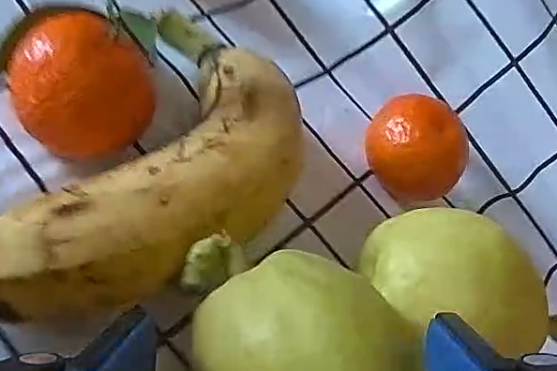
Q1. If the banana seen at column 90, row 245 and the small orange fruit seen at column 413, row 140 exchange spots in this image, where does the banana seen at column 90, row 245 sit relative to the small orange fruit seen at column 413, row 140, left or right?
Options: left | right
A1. right

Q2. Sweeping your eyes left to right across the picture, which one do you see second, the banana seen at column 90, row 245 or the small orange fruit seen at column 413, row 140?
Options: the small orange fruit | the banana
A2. the small orange fruit

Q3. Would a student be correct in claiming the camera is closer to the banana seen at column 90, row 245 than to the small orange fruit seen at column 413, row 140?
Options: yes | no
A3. yes

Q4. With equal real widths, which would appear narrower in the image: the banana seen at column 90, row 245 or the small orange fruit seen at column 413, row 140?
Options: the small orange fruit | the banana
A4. the small orange fruit

